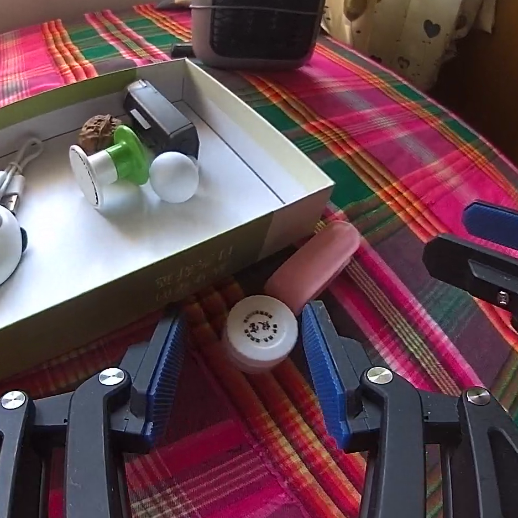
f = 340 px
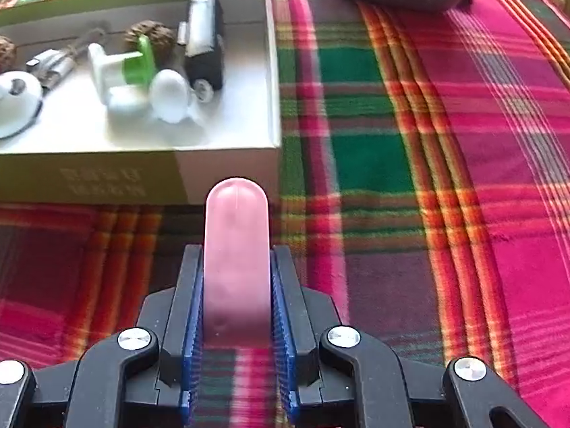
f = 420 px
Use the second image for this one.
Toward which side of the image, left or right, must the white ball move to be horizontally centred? Right.
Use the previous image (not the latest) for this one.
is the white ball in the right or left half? Left.
